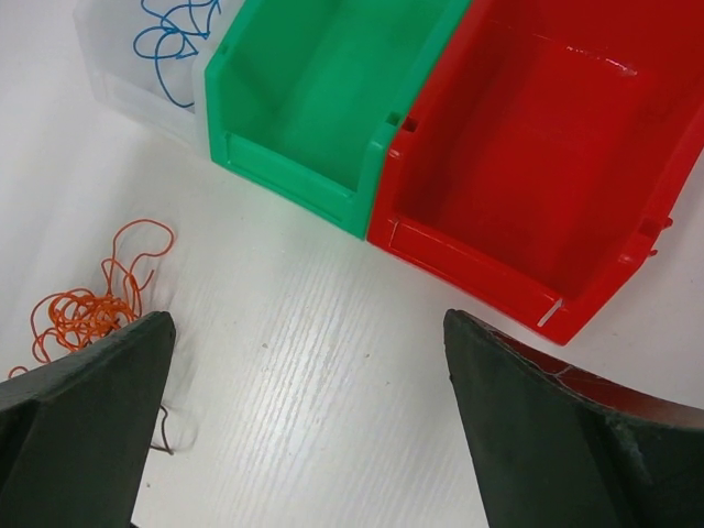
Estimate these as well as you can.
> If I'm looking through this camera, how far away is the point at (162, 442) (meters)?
0.321 metres from the camera.
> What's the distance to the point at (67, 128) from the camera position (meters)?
0.385 metres or so.
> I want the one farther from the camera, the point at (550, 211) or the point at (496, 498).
the point at (550, 211)
